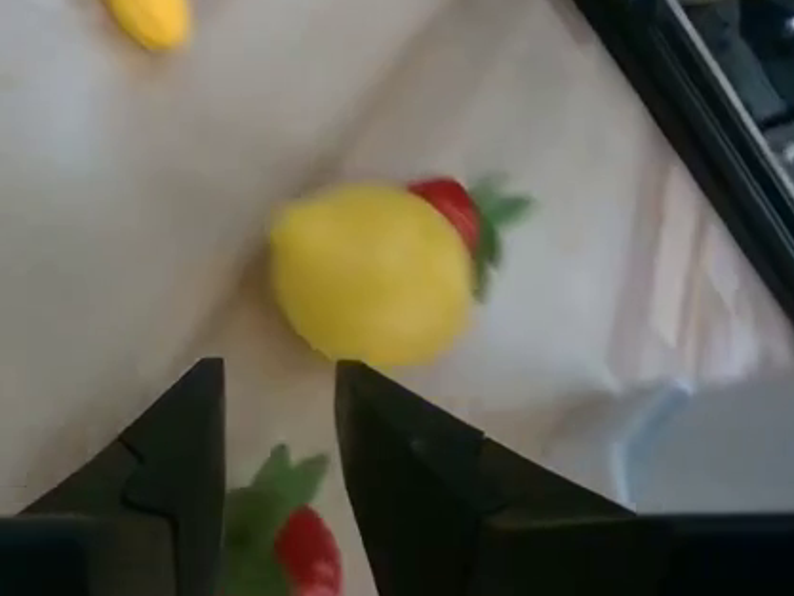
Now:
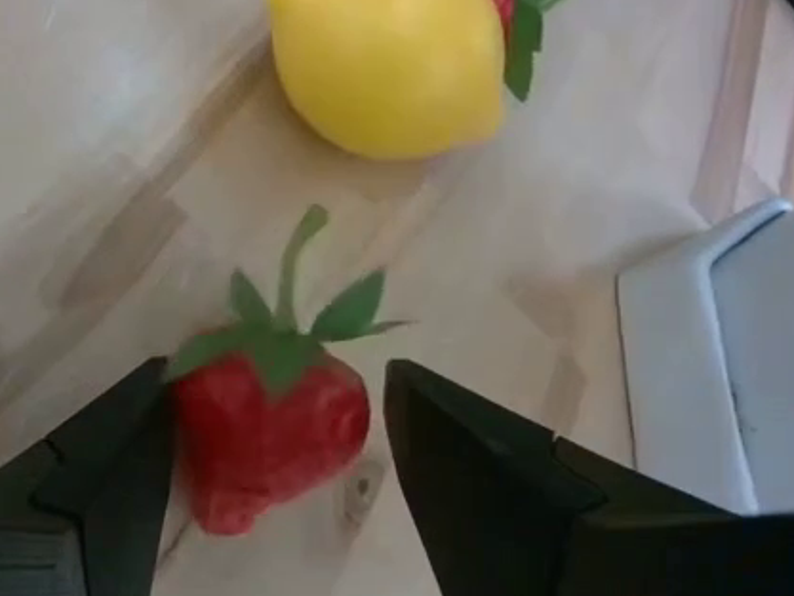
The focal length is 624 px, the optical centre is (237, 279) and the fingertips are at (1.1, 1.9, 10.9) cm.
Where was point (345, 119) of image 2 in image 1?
[336, 333]
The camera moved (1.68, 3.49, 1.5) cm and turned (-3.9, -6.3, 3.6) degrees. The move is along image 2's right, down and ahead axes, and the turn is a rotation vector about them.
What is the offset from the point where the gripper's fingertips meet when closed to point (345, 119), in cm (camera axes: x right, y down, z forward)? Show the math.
Match in image 1: (336, 333)
Lens distortion: small
With the camera's turn undone = (336, 333) rotated by (3.9, 6.3, -3.6) degrees = (409, 283)
Shift in y = 283 − 119 = 164 px
Pixels from centre = 283 − 279 = 4 px
Depth = (focal length × move down − pixels from centre × move ahead) / shift = (624 × 3.49 − 4 × 1.5) / 164 = (2177.76 − 6) / 164 = 2171.76 / 164 = 13.2 cm
Right of the camera = (x − centre x) × depth / focal length = (345 − 237) × 13.2 / 624 = 2.3 cm
Down from the camera = (y − centre y) × depth / focal length = (119 − 279) × 13.2 / 624 = -3.4 cm
Offset = (right, down, depth) − fingertips = (2.3, -3.4, 13.2) − (1.1, 1.9, 10.9) = (1.2, -5.3, 2.3) cm
If I closed now, would that point be between the fingertips? no
